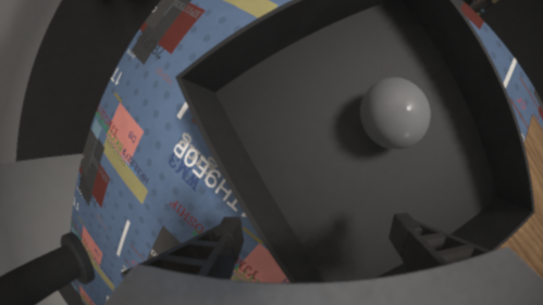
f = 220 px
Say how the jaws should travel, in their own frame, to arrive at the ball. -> 3.8cm to the right, 5.6cm up and 1.4cm forward to get there.
